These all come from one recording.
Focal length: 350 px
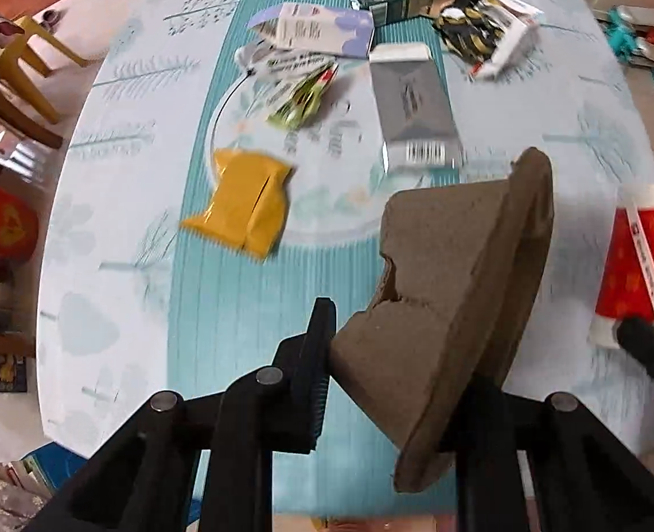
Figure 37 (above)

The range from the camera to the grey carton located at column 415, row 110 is 25 cm.
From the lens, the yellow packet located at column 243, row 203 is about 25 cm away.
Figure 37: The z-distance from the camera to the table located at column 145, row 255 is 27 cm.
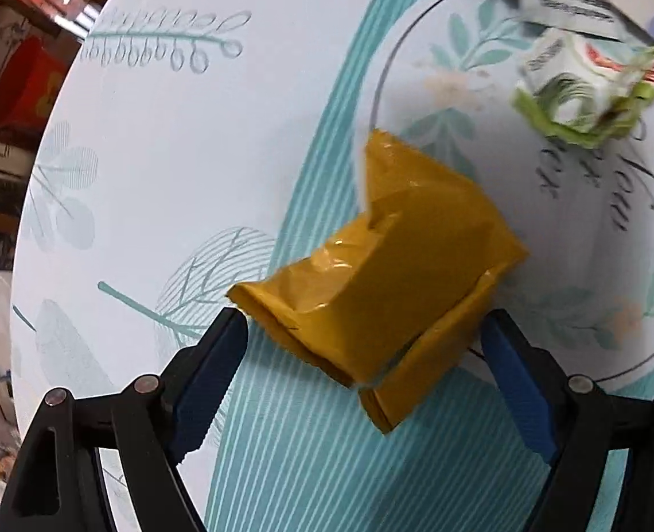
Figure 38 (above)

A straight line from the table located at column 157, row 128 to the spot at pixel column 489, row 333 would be 16 cm long.
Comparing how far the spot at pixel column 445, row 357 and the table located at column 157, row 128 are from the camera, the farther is the table located at column 157, row 128.
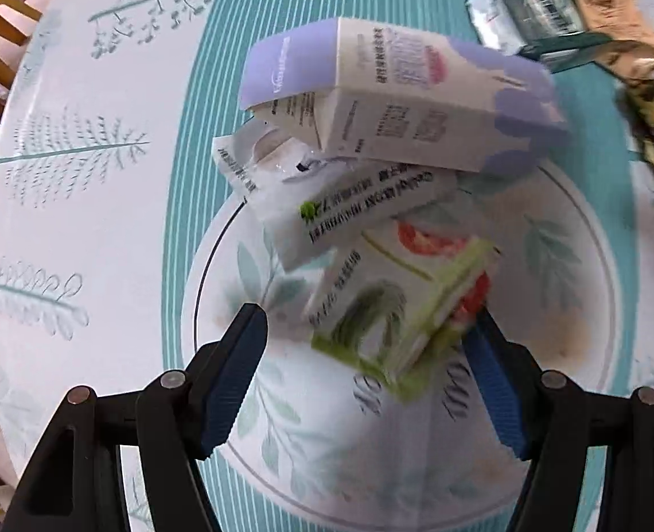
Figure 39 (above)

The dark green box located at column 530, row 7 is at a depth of 10 cm.
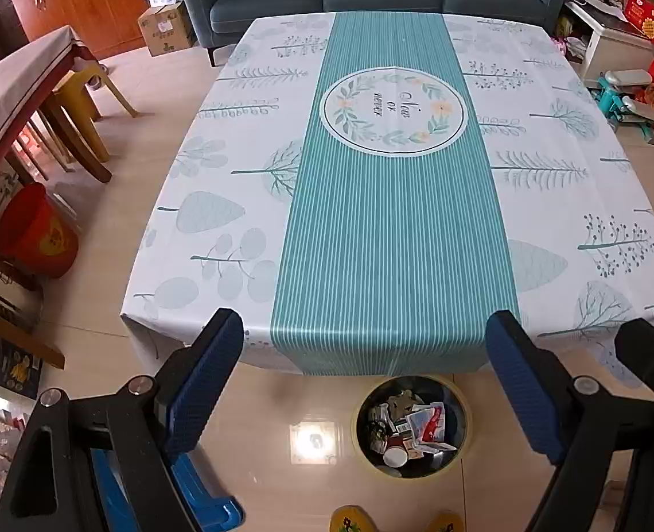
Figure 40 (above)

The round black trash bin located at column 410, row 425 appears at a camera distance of 70 cm.
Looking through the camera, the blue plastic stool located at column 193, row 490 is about 68 cm away.
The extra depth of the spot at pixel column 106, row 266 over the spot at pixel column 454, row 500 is 42 cm.
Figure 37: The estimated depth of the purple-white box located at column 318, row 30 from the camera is 25 cm.
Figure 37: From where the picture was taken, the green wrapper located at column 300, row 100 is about 25 cm away.
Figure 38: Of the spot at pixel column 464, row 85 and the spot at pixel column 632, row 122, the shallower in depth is the spot at pixel column 632, row 122.
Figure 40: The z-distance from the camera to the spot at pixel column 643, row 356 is 9 cm.
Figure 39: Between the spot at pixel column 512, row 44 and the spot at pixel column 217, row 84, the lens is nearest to the spot at pixel column 512, row 44.
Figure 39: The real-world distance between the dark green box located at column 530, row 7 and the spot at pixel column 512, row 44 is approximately 2 cm.
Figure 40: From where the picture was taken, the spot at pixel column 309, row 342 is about 31 cm away.
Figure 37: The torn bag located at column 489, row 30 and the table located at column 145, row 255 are 35 cm apart.
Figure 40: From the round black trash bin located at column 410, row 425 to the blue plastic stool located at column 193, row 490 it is 53 cm.
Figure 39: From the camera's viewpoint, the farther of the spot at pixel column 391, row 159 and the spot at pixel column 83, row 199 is the spot at pixel column 83, row 199.
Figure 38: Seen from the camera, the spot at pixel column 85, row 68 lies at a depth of 16 cm.
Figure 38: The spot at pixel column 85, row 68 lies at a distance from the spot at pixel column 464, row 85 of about 22 cm.
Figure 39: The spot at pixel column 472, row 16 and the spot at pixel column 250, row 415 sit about 22 cm from each other.
